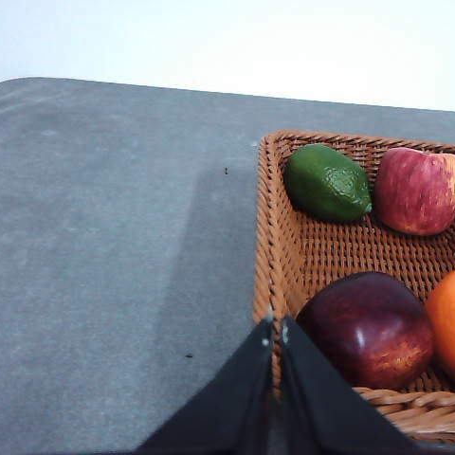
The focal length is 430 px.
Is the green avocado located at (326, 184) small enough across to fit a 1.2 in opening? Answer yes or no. no
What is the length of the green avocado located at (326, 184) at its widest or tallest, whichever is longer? around 3.2 in
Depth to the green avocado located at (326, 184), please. around 13.7 in
